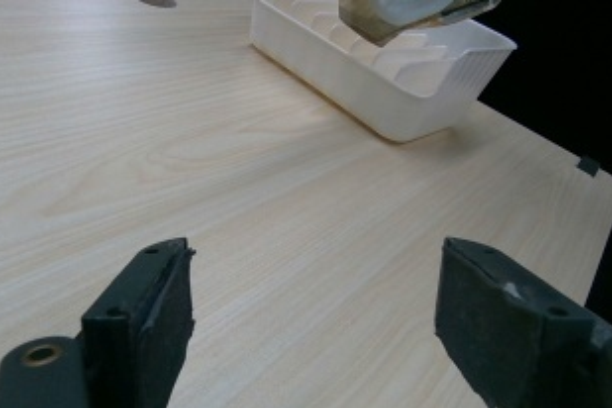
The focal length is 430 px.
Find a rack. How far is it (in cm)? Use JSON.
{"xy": [397, 90], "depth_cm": 34.7}
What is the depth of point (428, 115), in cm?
36.6
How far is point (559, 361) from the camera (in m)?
0.07
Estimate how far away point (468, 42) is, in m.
0.42
